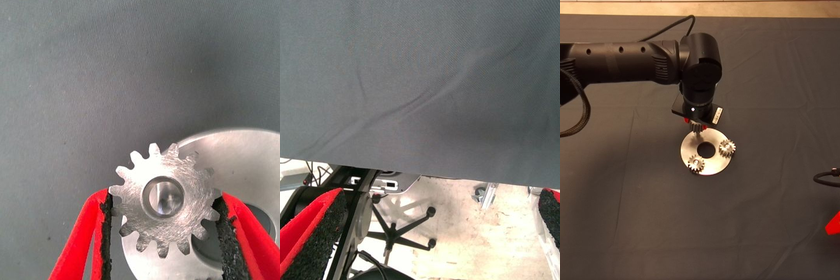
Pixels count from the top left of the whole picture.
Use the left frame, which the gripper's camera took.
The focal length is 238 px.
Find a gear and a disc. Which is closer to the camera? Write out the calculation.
Gear: pixel (185, 222), depth ≈ 8.4 cm
Disc: pixel (257, 165), depth ≈ 12.7 cm
Comparison: 8.4 < 12.7
Closer to the camera: gear
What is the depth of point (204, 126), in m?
0.129
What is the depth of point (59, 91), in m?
0.128
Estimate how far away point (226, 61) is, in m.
0.119
